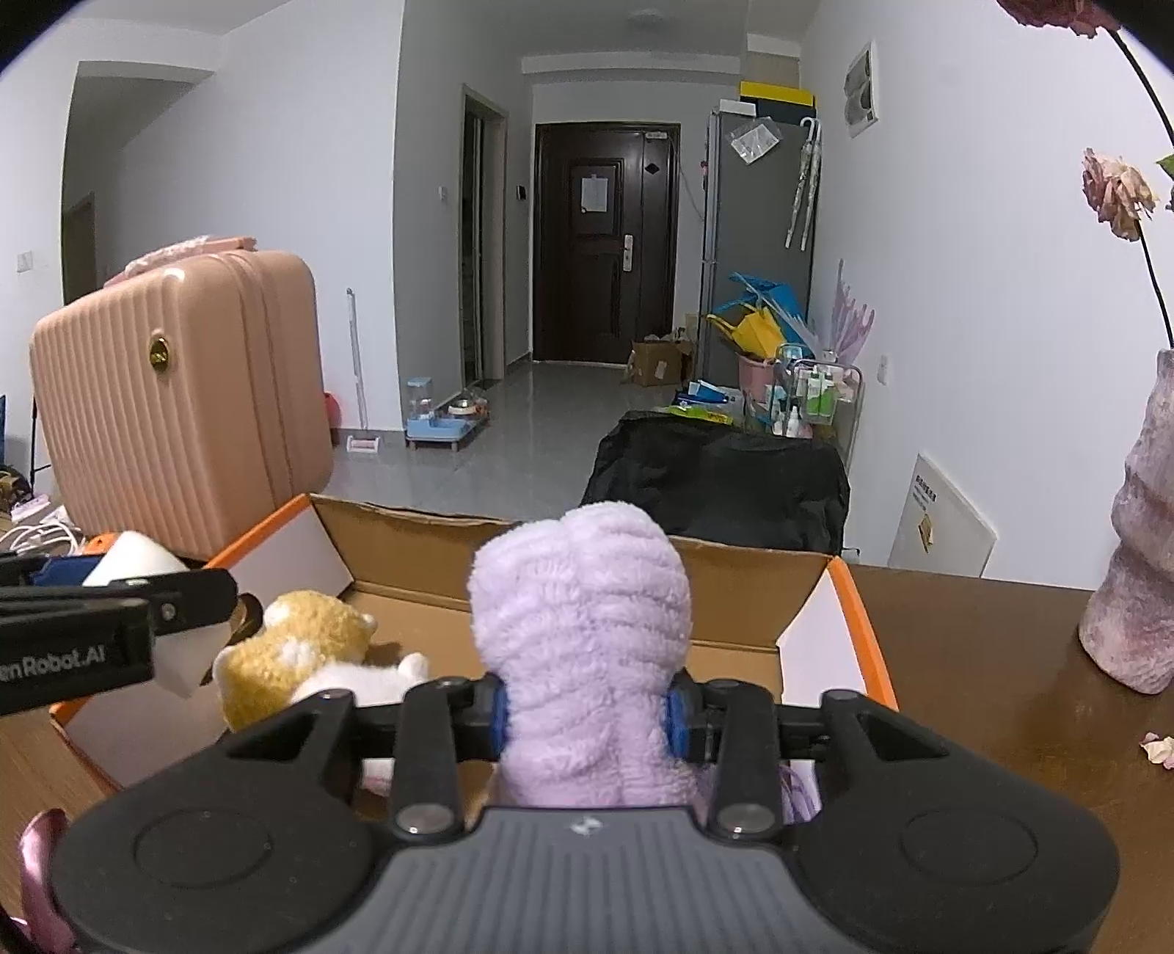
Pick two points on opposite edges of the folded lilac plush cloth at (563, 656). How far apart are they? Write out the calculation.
True size: about 4.4 cm
Edges: (481, 660), (687, 652)
Size in pixels = sqrt((687 - 481)^2 + (660 - 652)^2) = 206 px
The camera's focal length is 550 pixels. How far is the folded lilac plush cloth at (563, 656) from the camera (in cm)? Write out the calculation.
Depth = focal length * true size / size in pixels = 550 * 4.4 / 206 = 11.7 cm
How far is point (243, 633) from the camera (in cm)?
25.5
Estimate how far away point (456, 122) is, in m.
2.458
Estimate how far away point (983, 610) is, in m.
0.338
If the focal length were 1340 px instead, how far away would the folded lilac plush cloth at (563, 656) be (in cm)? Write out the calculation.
Depth = focal length * true size / size in pixels = 1340 * 4.4 / 206 = 28.6 cm
